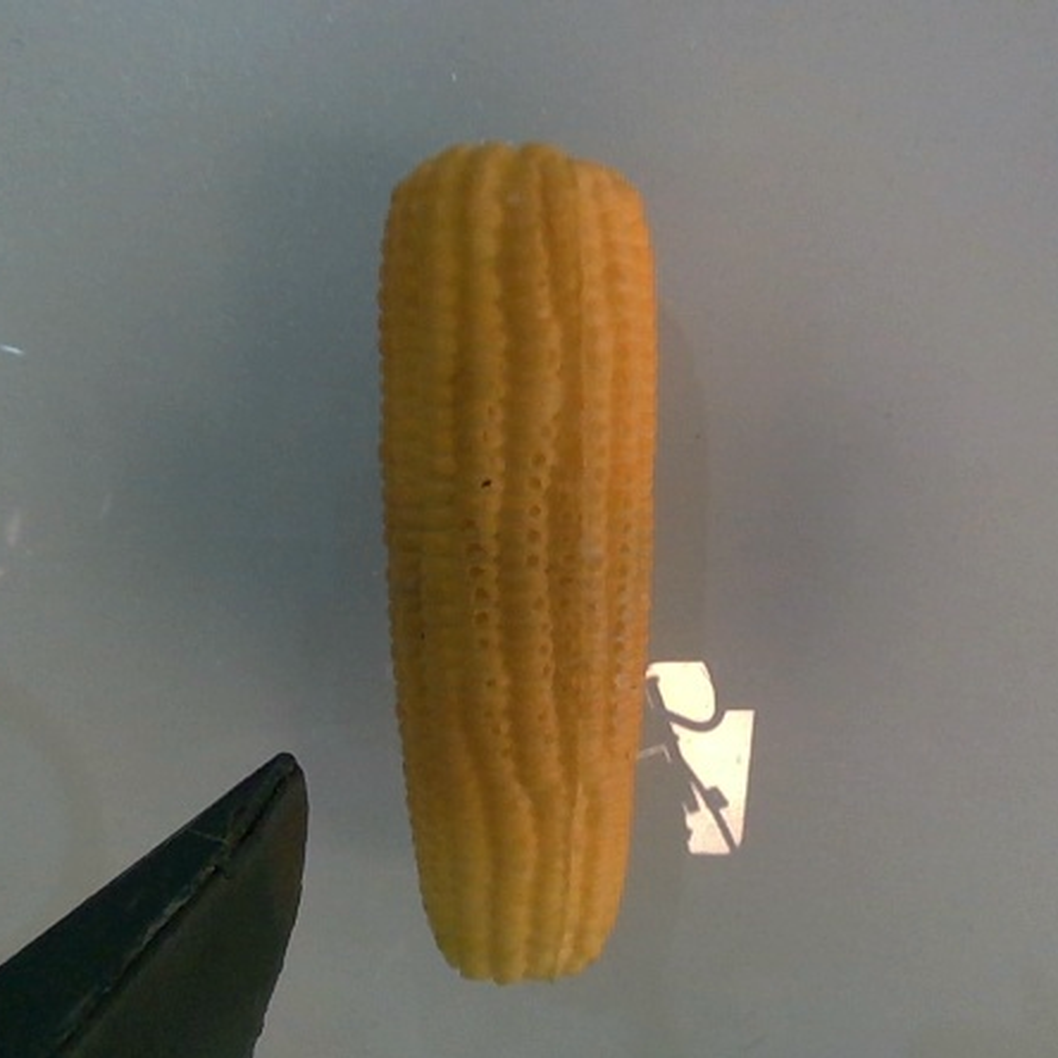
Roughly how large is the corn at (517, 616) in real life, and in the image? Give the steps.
True size ~ 14.7 cm
Endpoints: (517, 148), (517, 978)
Size in pixels = 978 - 148 = 830 px
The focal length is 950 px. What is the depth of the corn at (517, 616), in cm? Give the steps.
Distance = focal length * true size / size in pixels = 950 * 14.7 / 830 = 16.8 cm
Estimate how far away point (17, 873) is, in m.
0.210
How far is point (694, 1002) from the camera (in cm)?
22.2
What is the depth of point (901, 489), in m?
0.214
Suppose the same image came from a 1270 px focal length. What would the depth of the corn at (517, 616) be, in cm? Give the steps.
Distance = focal length * true size / size in pixels = 1270 * 14.7 / 830 = 22.5 cm
